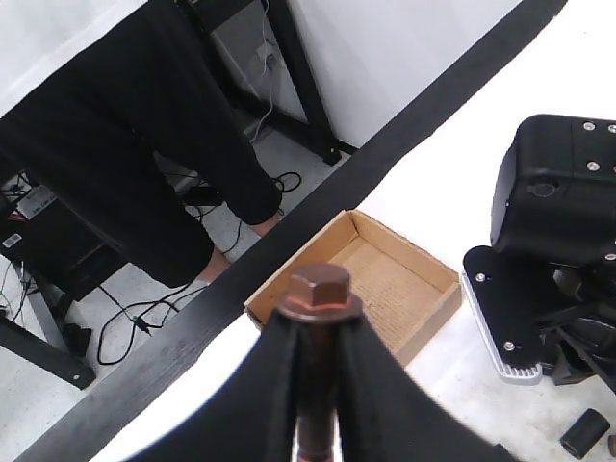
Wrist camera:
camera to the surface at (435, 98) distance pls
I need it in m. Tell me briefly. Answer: The z-distance from the camera to the surface at (435, 98) is 0.66 m.
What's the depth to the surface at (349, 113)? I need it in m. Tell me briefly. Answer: Looking through the camera, the surface at (349, 113) is about 1.53 m away.
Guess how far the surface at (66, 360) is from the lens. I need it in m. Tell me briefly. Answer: The surface at (66, 360) is at a depth of 1.39 m.
